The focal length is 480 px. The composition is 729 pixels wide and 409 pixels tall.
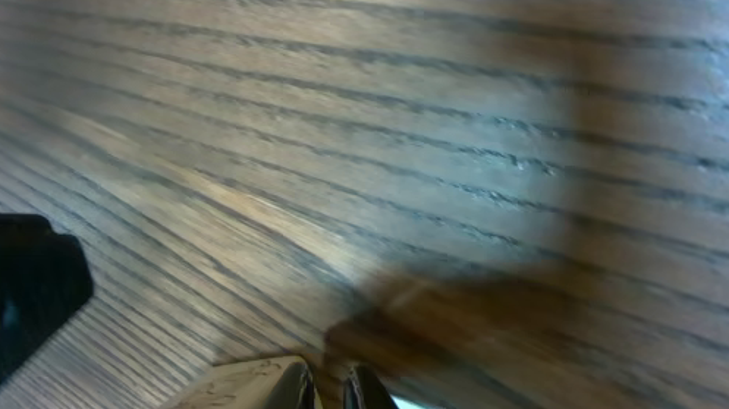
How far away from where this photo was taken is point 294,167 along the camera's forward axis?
98mm

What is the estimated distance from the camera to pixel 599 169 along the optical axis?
7.8 centimetres

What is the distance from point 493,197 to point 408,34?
0.032 metres

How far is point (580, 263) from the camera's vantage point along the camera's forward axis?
0.267 feet

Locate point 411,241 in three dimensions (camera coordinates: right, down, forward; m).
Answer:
(0.009, 0.007, 0.092)

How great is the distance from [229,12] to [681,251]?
0.092m

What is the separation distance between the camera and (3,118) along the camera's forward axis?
13.2 centimetres

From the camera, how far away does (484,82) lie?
82 millimetres

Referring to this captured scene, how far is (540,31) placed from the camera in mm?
78

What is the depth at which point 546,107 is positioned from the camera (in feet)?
0.260

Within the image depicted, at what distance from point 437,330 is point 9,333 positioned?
0.078 metres

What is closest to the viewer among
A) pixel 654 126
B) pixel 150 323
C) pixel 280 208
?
pixel 654 126

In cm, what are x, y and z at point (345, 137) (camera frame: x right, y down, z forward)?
(-0.4, -1.3, 9.3)

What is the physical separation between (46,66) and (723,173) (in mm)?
149

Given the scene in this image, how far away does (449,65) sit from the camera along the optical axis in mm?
83

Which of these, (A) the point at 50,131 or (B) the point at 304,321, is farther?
(A) the point at 50,131

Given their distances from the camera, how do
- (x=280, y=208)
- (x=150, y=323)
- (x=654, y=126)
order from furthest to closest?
(x=150, y=323) → (x=280, y=208) → (x=654, y=126)

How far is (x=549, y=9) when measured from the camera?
0.251 feet

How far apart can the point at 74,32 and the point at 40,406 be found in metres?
0.126

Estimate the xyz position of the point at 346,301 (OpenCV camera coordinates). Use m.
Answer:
(-0.004, 0.020, 0.099)

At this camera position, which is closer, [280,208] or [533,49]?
[533,49]

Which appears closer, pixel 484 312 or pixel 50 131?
pixel 484 312
